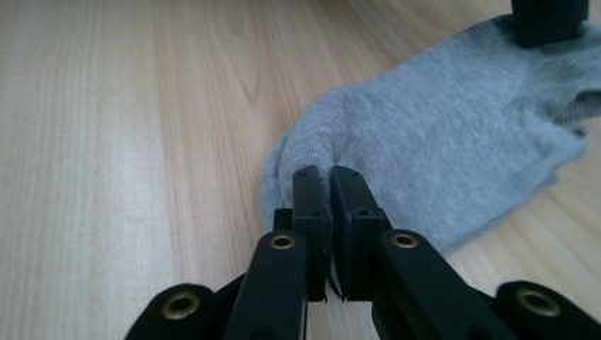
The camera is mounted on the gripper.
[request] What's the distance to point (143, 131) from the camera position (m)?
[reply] 0.129 meters
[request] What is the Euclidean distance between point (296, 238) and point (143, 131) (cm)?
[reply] 9.3 centimeters
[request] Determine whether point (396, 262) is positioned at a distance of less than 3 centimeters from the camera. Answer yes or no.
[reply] no
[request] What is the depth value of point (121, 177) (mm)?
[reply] 118 millimeters
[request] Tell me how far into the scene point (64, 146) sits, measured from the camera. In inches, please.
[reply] 4.7 inches
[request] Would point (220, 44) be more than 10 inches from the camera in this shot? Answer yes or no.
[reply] no
